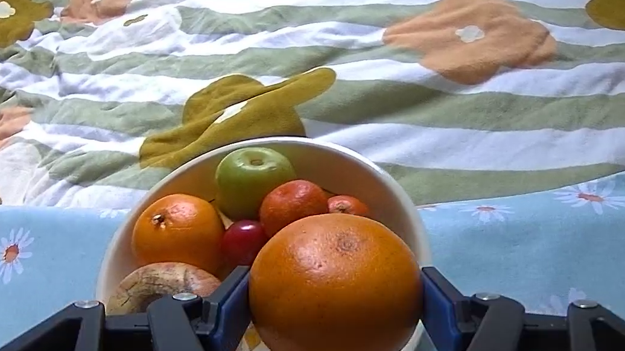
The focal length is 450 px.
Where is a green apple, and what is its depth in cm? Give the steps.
Pixel: (247, 172)
Edge pixels: (220, 208), (275, 151)
Apparent span = sqrt((275 - 220)**2 + (208 - 151)**2) = 79 px
Real span ~ 4.9 cm
Distance from the camera = focal length * real span / apparent span = 450 * 4.9 / 79 = 27.9 cm
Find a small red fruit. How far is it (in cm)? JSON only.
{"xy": [244, 237], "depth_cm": 25.0}
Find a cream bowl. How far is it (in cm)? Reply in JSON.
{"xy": [338, 169], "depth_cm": 29.1}
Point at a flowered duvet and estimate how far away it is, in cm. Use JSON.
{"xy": [485, 60], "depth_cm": 65.2}
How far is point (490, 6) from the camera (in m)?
0.75
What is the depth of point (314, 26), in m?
0.79
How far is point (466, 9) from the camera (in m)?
0.75
